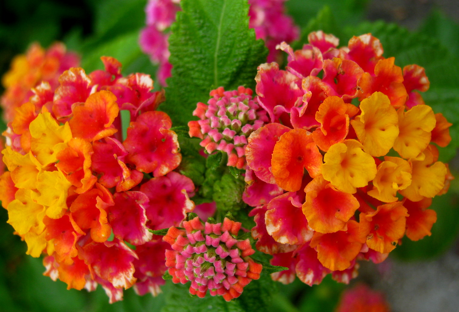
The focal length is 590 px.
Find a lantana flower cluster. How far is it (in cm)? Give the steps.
Position in the image: (342, 158)
Opposite edges: (318, 282), (362, 35)
Apparent span = √((362 - 318)² + (282 - 35)²) = 251 px
Real span ≈ 3.7 cm
Distance from the camera = focal length × real span / apparent span = 590 × 3.7 / 251 = 8.7 cm
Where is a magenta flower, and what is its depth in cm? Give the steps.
Position in the image: (210, 258)
Opposite edges: (163, 237), (258, 278)
Apparent span = √((258 - 163)² + (278 - 237)²) = 103 px
Real span ≈ 1.5 cm
Distance from the camera = focal length × real span / apparent span = 590 × 1.5 / 103 = 8.6 cm
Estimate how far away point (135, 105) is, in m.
0.095
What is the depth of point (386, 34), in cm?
11.7
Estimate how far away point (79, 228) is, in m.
0.086
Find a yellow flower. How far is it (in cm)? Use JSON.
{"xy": [376, 124], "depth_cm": 8.5}
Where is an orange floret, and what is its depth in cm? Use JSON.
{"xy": [295, 159], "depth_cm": 8.5}
